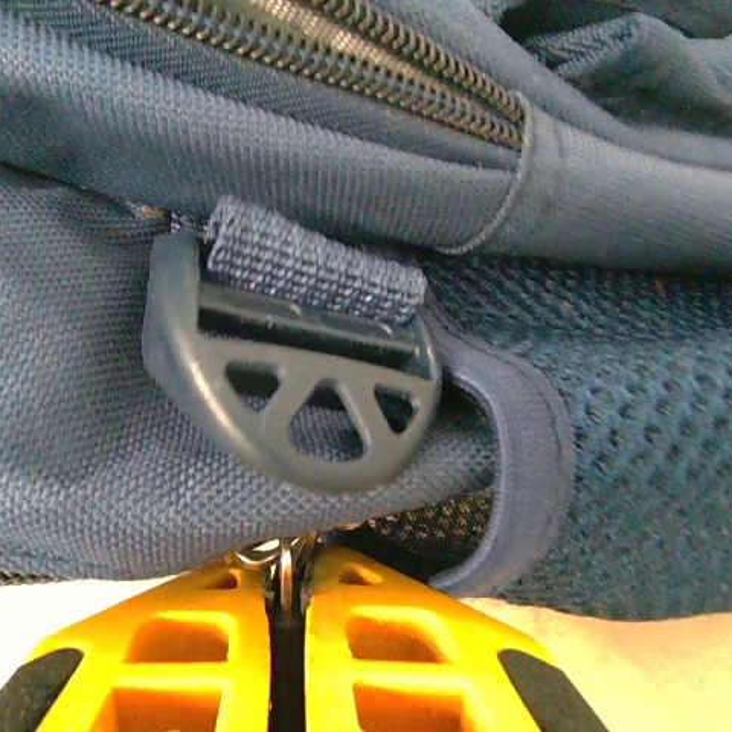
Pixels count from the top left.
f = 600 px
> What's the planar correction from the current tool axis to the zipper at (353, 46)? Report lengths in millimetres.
right 6 millimetres, then up 76 millimetres
